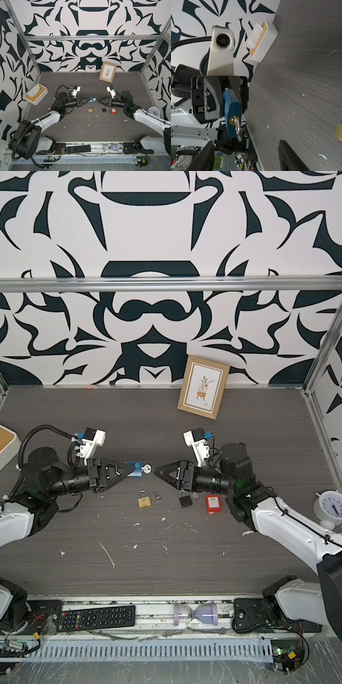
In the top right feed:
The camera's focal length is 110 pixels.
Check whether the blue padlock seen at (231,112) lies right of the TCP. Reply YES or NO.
NO.
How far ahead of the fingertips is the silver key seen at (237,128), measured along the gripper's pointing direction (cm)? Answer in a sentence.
Along the tool axis, the silver key seen at (237,128) sits beyond the tool tip by 1.8cm.
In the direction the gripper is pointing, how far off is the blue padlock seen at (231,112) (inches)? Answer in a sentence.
For the fingertips to be even with the blue padlock seen at (231,112), the arm must advance 0.9in.
